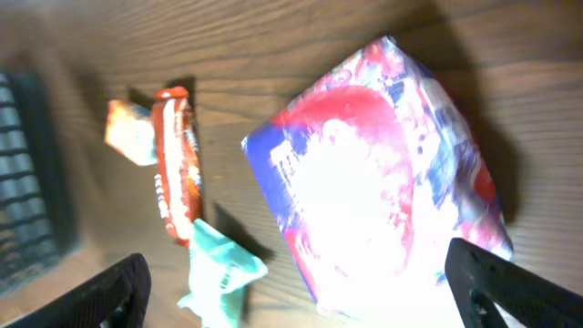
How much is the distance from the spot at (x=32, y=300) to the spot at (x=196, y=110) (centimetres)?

90.9 centimetres

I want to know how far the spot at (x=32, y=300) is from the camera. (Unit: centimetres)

81.0 centimetres

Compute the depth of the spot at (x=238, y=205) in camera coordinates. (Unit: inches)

11.6 inches

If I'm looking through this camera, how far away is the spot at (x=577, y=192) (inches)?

6.1 inches

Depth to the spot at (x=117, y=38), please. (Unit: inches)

13.6 inches

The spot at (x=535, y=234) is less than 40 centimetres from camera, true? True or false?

true

